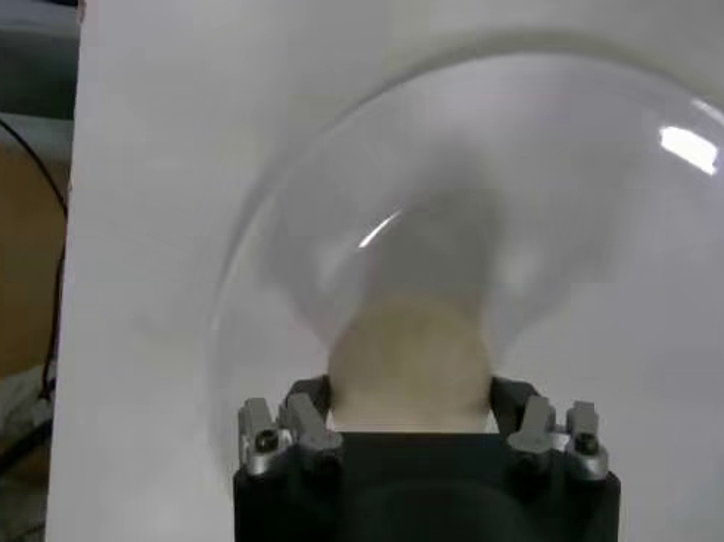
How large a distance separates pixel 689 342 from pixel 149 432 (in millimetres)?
293

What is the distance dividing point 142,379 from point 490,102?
22.9cm

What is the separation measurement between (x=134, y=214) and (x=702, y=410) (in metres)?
0.319

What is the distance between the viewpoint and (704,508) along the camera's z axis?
255 millimetres

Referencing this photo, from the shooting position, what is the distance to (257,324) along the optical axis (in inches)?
9.75

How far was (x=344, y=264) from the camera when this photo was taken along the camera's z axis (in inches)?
9.79

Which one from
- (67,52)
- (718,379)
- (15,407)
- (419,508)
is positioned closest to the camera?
(419,508)

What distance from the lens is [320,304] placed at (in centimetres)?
25.1

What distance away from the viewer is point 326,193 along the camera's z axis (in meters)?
0.238

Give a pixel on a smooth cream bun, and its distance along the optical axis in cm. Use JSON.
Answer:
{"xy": [409, 365], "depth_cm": 22.2}

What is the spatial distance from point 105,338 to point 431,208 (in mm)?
186

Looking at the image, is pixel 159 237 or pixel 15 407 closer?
pixel 159 237

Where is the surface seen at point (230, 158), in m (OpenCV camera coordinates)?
(-0.067, -0.058, 0.257)

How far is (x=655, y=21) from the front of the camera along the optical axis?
0.798ft

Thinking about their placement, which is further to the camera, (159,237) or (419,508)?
(159,237)

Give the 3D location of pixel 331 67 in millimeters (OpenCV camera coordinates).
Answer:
(-16, -104, 251)

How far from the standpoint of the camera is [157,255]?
26.2 centimetres

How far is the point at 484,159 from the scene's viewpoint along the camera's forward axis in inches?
9.46
